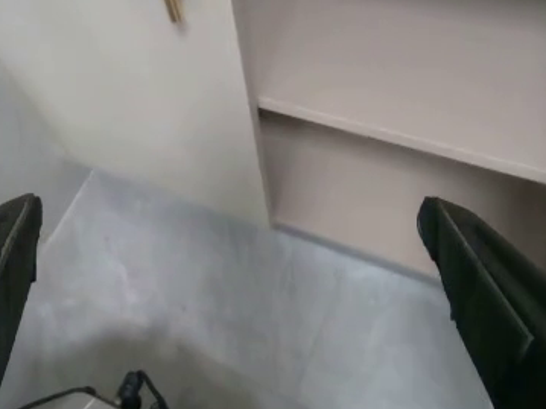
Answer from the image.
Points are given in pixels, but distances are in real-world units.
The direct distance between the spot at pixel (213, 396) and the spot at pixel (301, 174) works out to 41.2 cm.
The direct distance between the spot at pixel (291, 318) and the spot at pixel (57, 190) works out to 50.6 cm.
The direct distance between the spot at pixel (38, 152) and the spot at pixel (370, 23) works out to 56.7 cm.
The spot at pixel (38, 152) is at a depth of 81.6 cm.
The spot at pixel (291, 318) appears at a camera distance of 88.8 cm.
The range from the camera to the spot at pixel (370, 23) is 61.7 cm.
